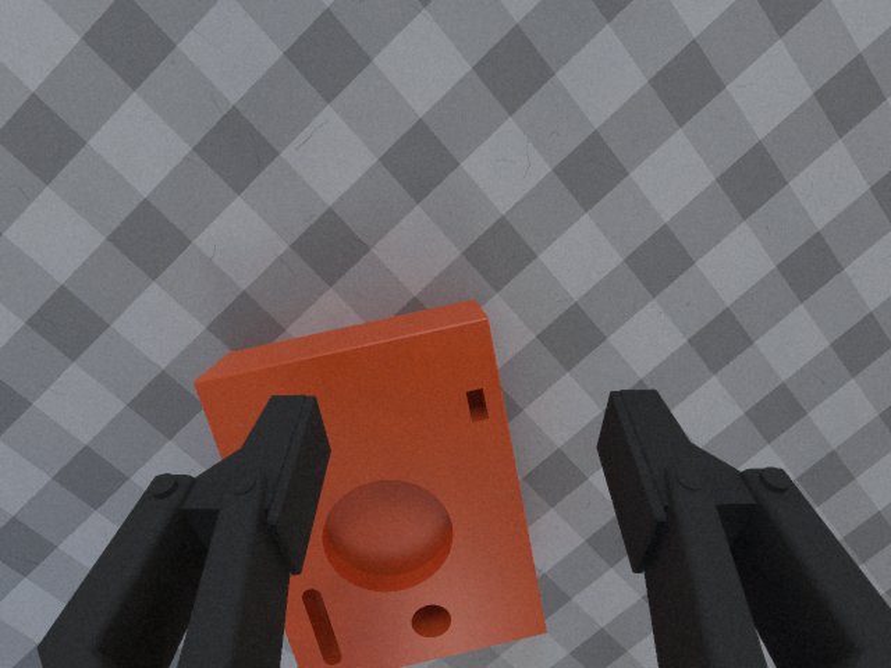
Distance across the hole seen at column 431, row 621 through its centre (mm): 14
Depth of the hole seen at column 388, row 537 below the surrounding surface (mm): 8
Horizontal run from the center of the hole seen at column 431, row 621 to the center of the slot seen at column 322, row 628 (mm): 37
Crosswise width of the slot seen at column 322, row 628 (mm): 6
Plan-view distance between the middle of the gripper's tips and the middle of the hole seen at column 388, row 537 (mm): 58
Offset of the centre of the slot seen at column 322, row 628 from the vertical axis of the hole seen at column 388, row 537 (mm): 41
